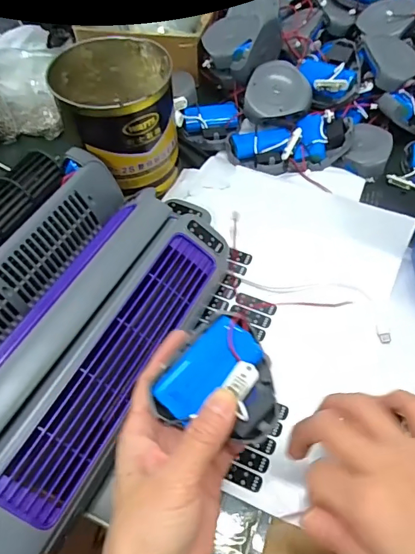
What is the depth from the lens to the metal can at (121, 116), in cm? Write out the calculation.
Edges: (125, 36), (125, 194)
Actual span parallel to the image plane ~ 16.8 cm
Span in pixels = 194 - 36 = 158 px
Focal length ~ 440 px
Depth = focal length * actual span / span in pixels = 440 * 16.8 / 158 = 46.8 cm
